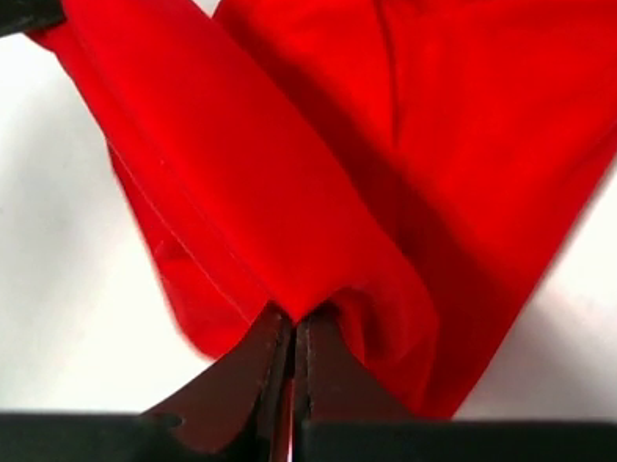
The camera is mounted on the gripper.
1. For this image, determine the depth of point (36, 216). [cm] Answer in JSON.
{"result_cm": 47.6}
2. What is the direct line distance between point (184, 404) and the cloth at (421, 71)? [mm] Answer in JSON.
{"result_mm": 206}
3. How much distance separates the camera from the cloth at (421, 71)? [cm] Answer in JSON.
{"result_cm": 25.5}
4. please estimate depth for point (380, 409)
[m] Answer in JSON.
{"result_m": 0.080}
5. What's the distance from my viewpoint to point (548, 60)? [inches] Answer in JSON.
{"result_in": 8.8}
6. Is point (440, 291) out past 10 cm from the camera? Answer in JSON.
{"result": true}
